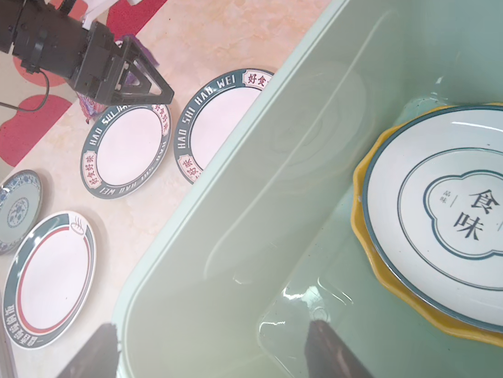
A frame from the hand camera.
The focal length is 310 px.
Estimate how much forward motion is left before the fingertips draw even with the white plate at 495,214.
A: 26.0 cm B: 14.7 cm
B
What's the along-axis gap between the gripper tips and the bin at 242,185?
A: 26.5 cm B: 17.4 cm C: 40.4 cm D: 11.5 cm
D
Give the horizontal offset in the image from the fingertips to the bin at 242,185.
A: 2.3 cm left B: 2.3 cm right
B
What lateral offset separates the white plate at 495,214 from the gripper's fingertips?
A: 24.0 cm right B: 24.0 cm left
A
